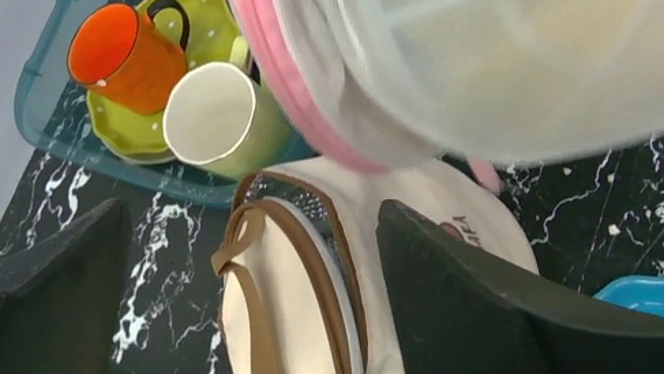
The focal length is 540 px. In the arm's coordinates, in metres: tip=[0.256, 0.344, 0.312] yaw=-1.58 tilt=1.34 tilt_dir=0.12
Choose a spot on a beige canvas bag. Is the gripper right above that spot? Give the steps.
Beige canvas bag: pixel (291, 344)
Where the gripper would land: (456, 321)
Error right in the picture ~ -0.072 m
Error up in the picture ~ -0.020 m
Picture right, in the arm's axes = (cos(yaw), sin(yaw)) = (cos(-1.58), sin(-1.58)) = (-0.009, -1.000)
Picture up, in the arm's axes = (-sin(yaw), cos(yaw)) = (1.000, -0.009)
Move = error right * picture right + error up * picture up = -0.072 * (-0.009, -1.000) + (-0.020) * (1.000, -0.009) = (-0.019, 0.072) m
New position = tip + move = (0.256, 0.344) + (-0.019, 0.072) = (0.237, 0.416) m
Length of the move = sqrt((-0.019)**2 + 0.072**2) = 0.074 m
Lined up (within 0.02 m)? 0.074 >= 0.02, so no
